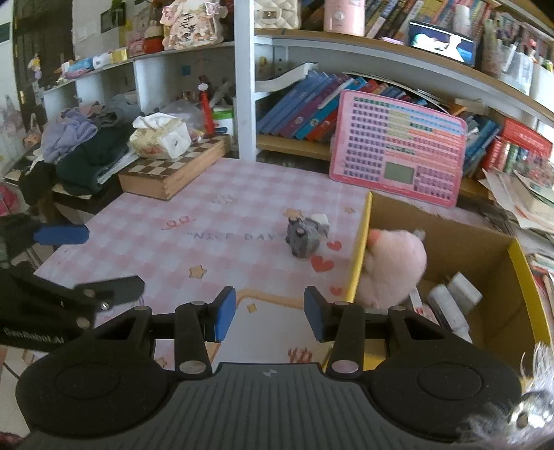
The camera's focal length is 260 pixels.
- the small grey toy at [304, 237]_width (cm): 5.1
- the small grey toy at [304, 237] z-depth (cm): 36.1
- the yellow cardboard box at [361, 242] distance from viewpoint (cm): 23.2
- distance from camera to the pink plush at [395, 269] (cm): 25.5
